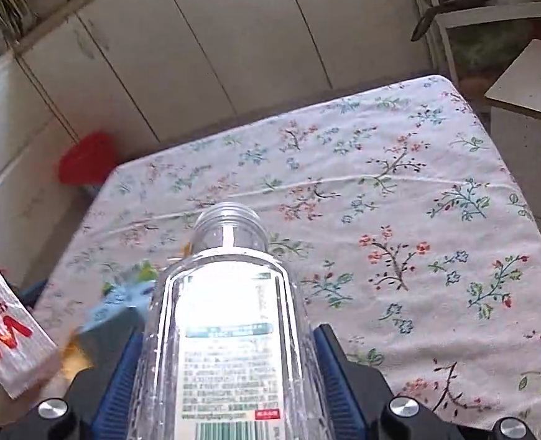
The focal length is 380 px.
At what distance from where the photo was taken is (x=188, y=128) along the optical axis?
57.98 inches

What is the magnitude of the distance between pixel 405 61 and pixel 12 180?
1.47 meters

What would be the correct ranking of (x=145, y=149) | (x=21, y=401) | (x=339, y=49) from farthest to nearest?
(x=145, y=149) → (x=339, y=49) → (x=21, y=401)

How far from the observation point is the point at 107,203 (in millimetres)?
490

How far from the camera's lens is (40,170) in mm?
1335

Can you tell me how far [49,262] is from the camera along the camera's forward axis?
131.4cm

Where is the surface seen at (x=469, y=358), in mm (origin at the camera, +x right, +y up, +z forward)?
(113, -75, 183)

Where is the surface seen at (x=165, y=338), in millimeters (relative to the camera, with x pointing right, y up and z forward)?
(-30, -34, 104)

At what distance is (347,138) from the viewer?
386 mm

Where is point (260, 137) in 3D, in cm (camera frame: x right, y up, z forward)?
(-1.1, 10.1, 46.0)

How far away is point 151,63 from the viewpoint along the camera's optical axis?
1278mm

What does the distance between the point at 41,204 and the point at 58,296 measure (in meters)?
1.16

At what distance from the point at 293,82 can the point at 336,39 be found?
0.734 ft

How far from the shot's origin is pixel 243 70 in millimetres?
1271

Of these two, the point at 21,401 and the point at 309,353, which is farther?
the point at 21,401

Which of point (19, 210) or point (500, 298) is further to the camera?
point (19, 210)

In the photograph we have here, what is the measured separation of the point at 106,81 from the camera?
133.7 cm

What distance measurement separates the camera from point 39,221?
1298 millimetres

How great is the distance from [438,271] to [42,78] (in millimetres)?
1647

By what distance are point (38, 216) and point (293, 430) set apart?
151.6cm

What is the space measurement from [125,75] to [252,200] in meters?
1.21

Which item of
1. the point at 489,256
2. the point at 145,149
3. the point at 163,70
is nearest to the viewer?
the point at 489,256

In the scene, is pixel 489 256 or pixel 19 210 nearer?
pixel 489 256
